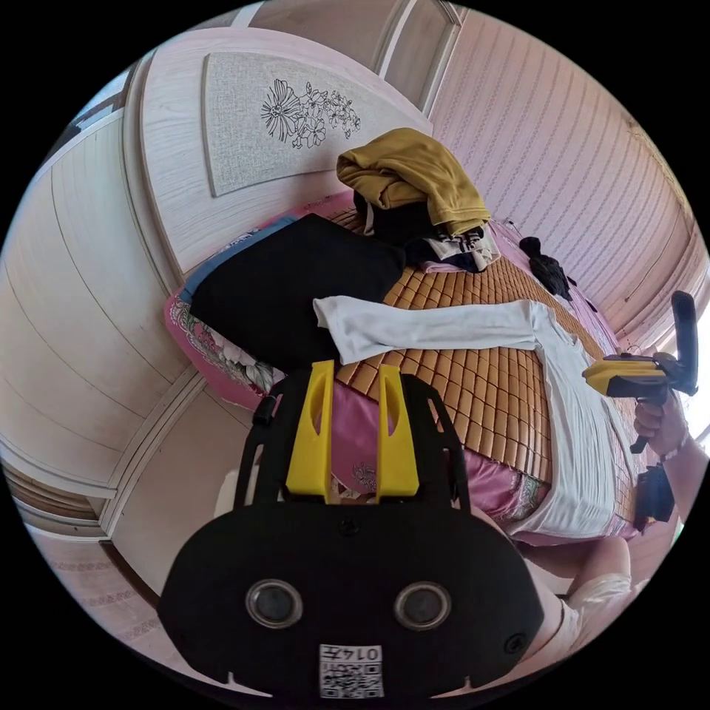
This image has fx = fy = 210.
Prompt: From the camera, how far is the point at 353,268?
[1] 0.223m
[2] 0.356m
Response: [2]

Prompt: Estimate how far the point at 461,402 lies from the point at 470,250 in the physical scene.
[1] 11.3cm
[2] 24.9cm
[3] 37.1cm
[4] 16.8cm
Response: [3]

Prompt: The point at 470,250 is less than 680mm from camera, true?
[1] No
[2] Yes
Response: [2]

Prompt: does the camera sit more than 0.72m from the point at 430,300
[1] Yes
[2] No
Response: [2]

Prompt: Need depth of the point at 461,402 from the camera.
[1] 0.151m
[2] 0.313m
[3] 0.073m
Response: [2]

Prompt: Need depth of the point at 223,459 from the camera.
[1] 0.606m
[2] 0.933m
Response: [1]

